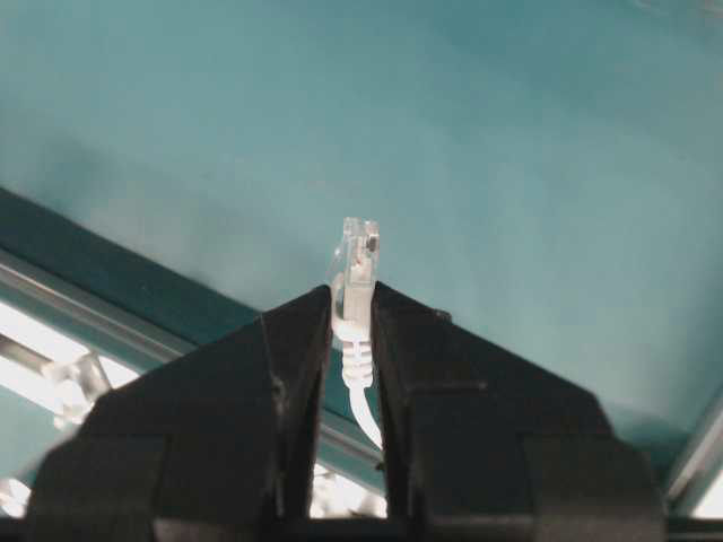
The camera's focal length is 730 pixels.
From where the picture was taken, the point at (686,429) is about 0.222 m away.
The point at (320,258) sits 0.238 m from the camera.
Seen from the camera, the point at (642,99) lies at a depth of 0.203 m.
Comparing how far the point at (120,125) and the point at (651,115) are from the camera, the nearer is the point at (651,115).
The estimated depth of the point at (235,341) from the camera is 0.107 m.
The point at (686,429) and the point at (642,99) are 0.099 m apart.
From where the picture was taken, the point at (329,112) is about 0.225 m away.
